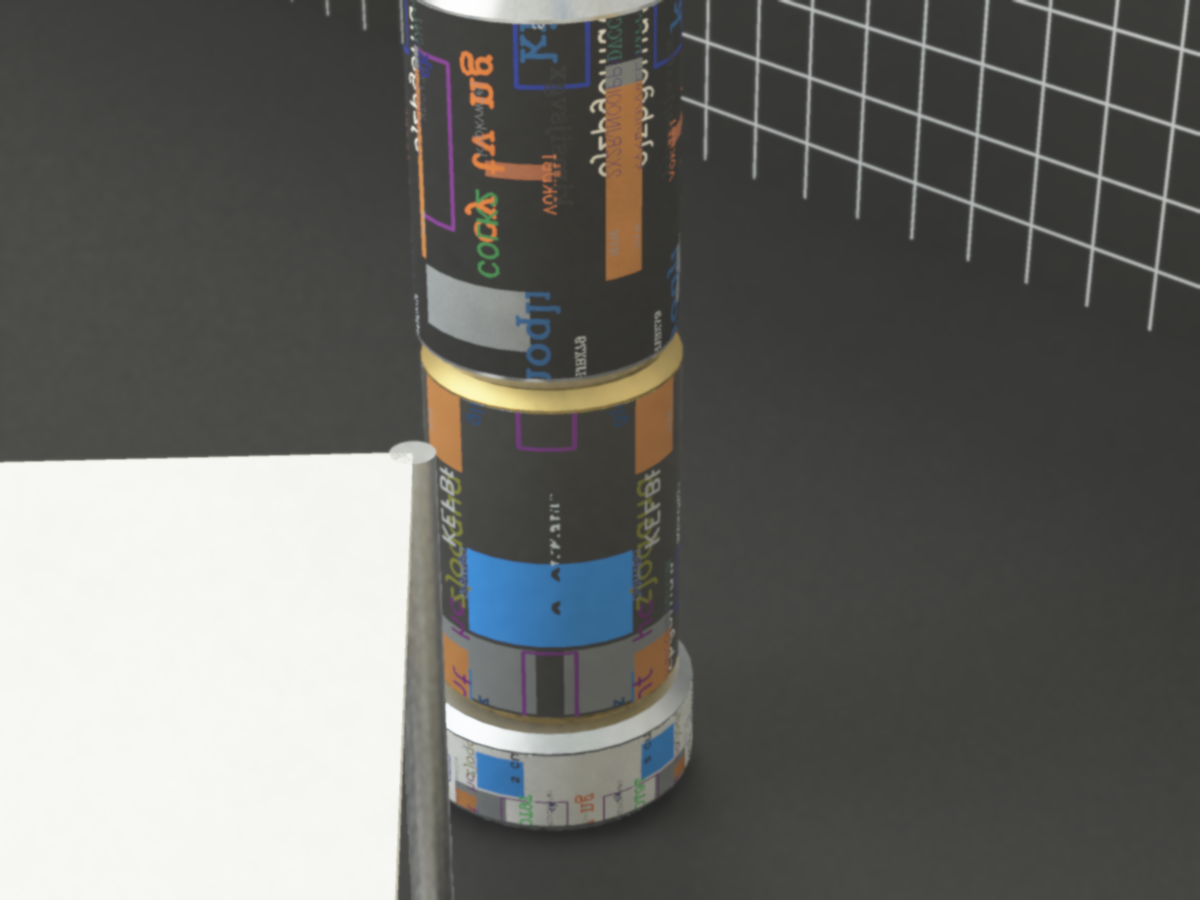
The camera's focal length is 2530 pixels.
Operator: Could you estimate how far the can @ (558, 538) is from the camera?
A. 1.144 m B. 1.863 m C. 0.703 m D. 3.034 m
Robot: C
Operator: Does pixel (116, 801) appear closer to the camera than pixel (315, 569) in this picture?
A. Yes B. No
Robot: A
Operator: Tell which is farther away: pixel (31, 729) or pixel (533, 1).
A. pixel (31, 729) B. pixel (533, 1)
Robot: B
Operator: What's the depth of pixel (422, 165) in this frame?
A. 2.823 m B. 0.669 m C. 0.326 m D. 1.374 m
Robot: B
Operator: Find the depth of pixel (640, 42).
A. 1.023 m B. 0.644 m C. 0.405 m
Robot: B
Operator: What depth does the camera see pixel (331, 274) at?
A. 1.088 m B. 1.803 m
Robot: A
